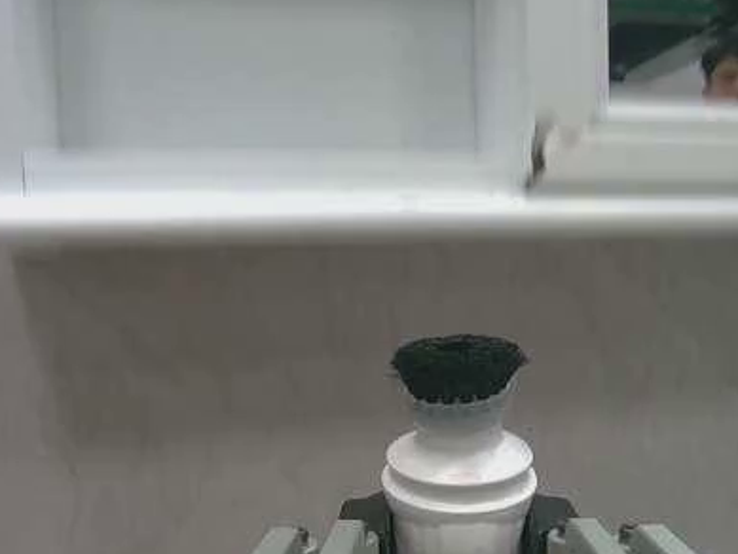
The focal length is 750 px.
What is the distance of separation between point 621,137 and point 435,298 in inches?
6.55

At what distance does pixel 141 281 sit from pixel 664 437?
1.302 feet

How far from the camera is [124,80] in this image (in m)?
0.494

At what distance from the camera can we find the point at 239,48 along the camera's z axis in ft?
1.663

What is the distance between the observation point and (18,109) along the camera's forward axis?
40.4 cm

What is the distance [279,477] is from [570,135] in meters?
0.290

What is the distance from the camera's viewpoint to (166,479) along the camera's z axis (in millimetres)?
498

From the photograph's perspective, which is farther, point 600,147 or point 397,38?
point 397,38

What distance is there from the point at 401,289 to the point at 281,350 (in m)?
0.092

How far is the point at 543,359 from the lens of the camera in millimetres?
538

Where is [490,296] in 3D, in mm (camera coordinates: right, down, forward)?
(88, 15, 533)

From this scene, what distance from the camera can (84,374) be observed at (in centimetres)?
49.2

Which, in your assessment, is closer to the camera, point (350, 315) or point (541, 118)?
point (541, 118)

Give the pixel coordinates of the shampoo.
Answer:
[460,469]

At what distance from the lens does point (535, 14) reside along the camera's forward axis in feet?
1.398

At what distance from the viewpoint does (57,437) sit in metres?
0.490

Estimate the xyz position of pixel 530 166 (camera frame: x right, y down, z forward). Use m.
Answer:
(0.091, -0.062, 0.423)
